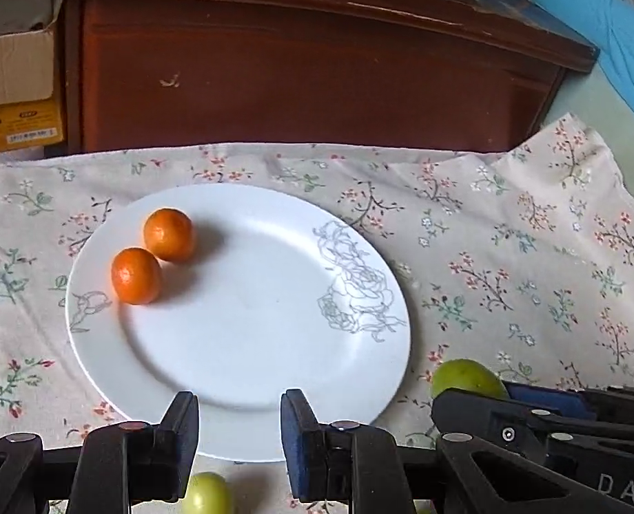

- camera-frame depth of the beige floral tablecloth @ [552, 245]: 0.46 meters.
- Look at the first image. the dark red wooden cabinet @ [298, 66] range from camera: 0.38 meters.
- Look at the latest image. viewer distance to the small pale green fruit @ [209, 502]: 0.20 meters.
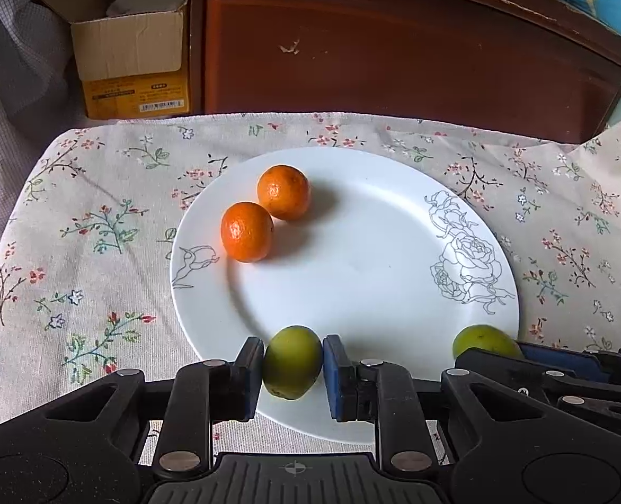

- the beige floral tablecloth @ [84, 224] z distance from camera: 0.22 meters.
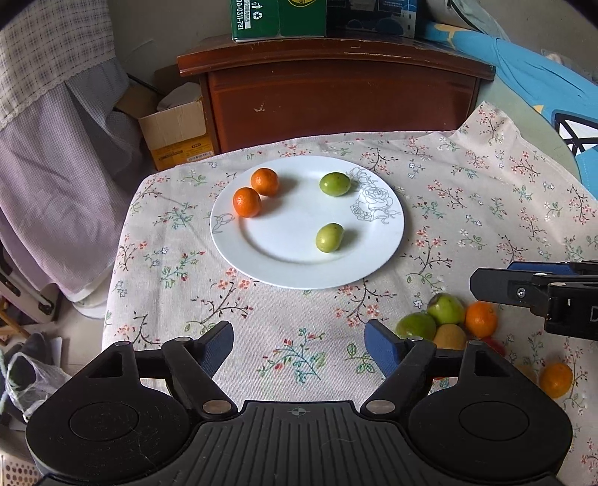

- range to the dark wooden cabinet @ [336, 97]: 0.35 meters.
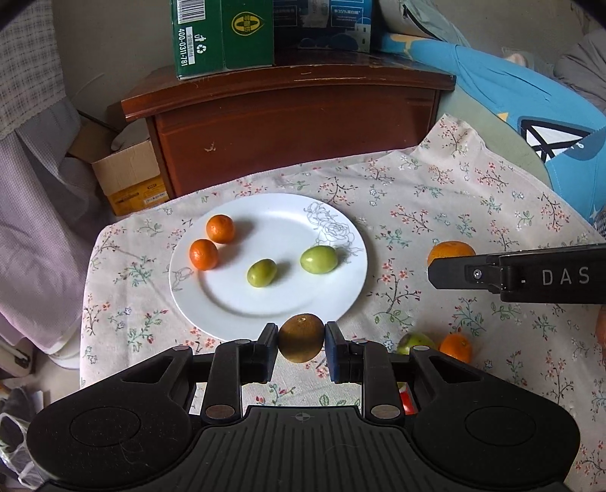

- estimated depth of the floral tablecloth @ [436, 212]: 0.36 meters.
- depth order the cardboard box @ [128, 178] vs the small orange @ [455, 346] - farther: The cardboard box.
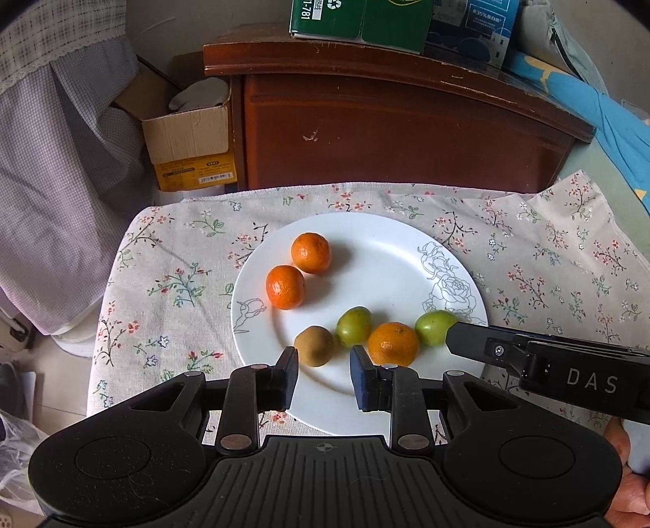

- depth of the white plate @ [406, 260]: 0.28 meters.
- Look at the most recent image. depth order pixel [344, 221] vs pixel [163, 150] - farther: Pixel [163, 150].
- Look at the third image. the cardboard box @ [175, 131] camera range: 0.44 meters.
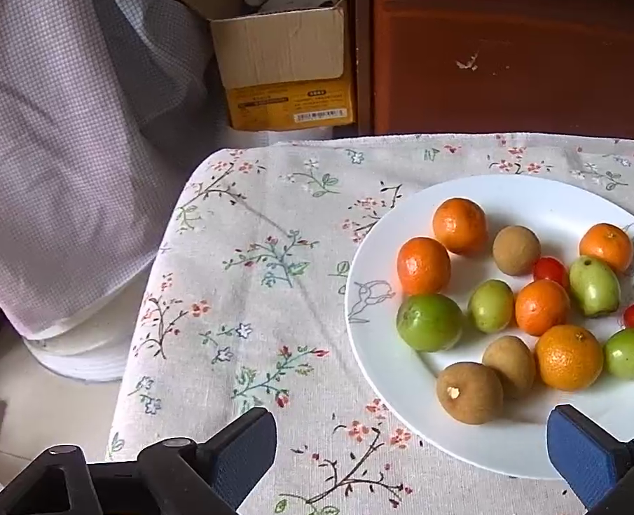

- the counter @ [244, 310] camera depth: 0.30 meters.
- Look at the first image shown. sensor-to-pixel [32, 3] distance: 0.49 meters.
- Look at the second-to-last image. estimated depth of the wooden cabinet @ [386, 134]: 0.28 meters.
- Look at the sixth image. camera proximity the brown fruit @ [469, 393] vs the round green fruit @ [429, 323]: The brown fruit.
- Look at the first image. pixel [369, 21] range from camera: 0.36 meters.
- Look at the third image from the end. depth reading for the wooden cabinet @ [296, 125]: 0.36 meters.
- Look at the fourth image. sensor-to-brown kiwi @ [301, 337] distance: 0.15 meters.
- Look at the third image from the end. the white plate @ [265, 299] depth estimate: 0.26 meters.
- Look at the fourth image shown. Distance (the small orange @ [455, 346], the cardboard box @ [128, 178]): 0.54 meters.
